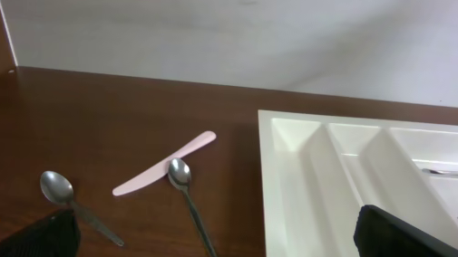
In 3D, how far are the fingertips from the tray @ (291,173)? Tell me briefly.
It's 0.309 m.
Left or right: where is the outer spoon @ (56,186) relative to the jaws? Tell me briefly.
That's left.
Relative to my fingertips, how far to the side is the pink knife @ (165,166)? Tell me briefly.
0.070 m left, roughly.
Please report the left/right offset of the loose spoon @ (192,204) from the gripper. Tell me briefly.
It's 0.030 m left.
Forward gap along the approach axis between gripper tips and the loose spoon @ (192,204)? Tell me briefly.
0.181 m from the fingertips.
